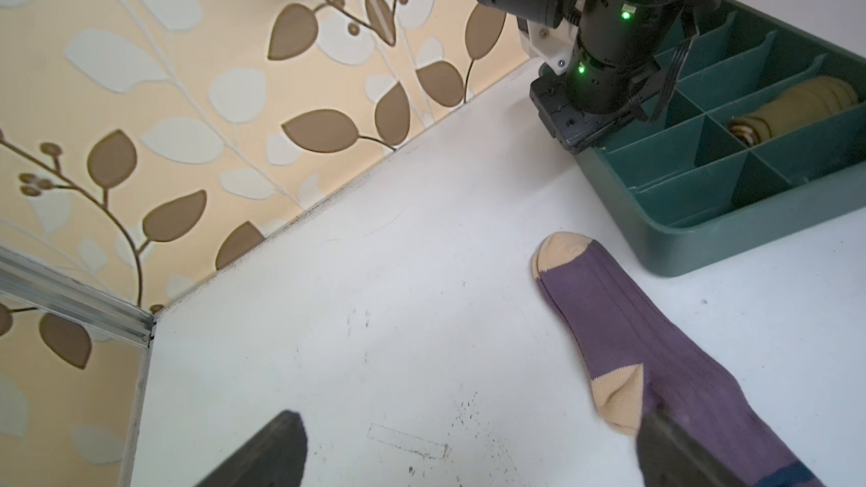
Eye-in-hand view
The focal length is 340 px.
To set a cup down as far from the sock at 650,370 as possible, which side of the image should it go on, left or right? Left
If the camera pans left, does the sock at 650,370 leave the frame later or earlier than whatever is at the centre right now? Earlier
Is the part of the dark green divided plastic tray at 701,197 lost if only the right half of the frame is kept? No
